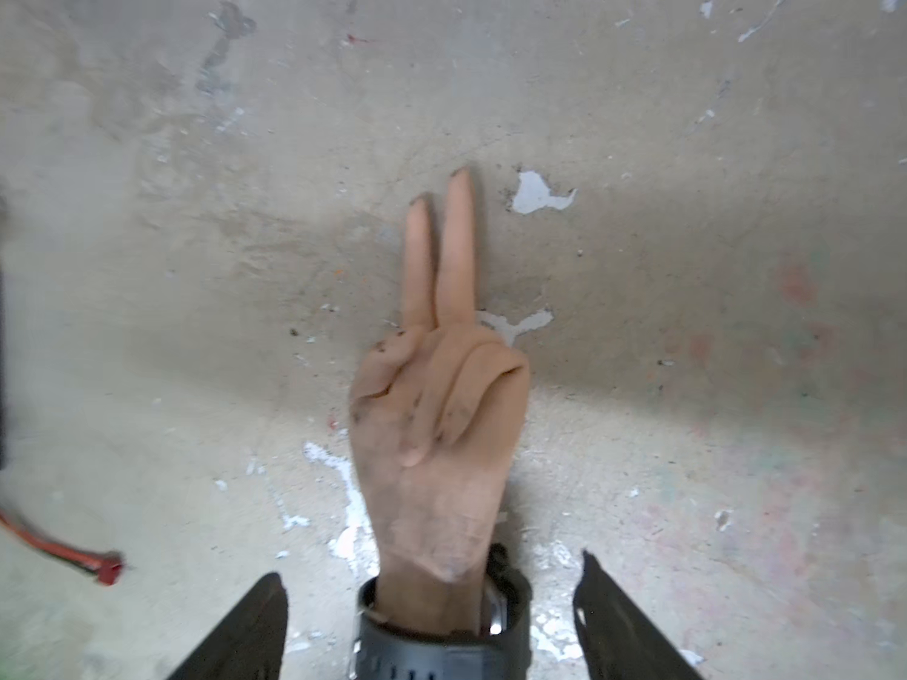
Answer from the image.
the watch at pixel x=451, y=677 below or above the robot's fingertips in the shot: below
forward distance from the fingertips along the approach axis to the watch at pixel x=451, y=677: 17 mm
